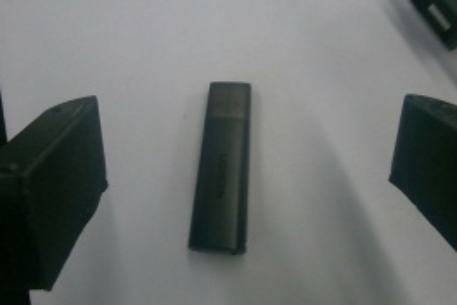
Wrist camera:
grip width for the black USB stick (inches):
0.6
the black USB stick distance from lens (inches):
4.8
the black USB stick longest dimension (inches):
2.4
